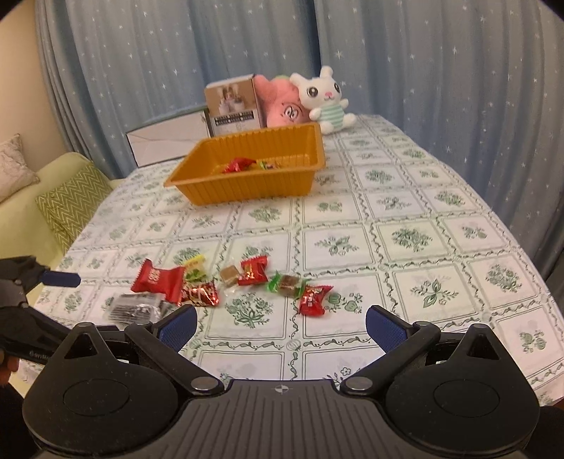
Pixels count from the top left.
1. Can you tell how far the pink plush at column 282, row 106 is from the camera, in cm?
62.7cm.
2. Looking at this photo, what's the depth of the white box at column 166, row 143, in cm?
66.9cm.
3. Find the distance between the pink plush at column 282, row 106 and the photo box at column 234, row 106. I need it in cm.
12.6cm.
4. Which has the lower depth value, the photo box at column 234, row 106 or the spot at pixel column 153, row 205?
The spot at pixel column 153, row 205.
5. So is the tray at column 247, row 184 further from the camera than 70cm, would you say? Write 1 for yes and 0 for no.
0
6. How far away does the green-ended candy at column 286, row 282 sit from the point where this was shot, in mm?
272mm.
